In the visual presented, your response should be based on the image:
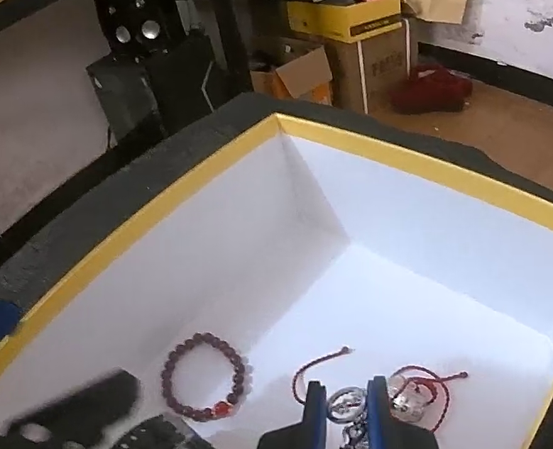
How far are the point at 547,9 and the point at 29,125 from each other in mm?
1643

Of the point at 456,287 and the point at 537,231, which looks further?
the point at 456,287

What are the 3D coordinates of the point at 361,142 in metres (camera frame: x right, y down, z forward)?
(0.052, -0.052, 0.268)

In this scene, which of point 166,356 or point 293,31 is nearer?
point 166,356

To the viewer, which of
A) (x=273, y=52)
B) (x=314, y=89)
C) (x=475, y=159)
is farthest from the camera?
(x=273, y=52)

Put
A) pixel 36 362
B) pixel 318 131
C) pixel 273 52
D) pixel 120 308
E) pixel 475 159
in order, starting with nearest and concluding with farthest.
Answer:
1. pixel 36 362
2. pixel 120 308
3. pixel 318 131
4. pixel 475 159
5. pixel 273 52

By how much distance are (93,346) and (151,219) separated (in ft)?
0.30

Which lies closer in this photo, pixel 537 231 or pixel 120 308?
pixel 537 231

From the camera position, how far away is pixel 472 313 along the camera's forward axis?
0.27 m

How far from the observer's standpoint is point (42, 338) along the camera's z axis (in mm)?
226

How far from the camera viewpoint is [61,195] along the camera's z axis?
51.11 inches

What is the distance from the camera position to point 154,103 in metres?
1.02

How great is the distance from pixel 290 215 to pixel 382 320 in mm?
123

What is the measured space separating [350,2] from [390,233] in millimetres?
1037

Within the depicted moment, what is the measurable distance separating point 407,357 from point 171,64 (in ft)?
3.09

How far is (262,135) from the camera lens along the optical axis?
0.31 meters

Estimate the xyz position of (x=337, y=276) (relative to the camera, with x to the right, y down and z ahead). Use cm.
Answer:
(4.6, 3.9, 32.2)

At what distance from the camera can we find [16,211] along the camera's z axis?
4.007 feet

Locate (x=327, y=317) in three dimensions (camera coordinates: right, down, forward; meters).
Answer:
(0.035, 0.065, 0.298)

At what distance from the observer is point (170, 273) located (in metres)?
0.29

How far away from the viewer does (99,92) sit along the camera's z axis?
1183 mm

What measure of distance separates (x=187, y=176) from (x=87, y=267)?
0.278 ft

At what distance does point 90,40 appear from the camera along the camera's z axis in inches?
45.09
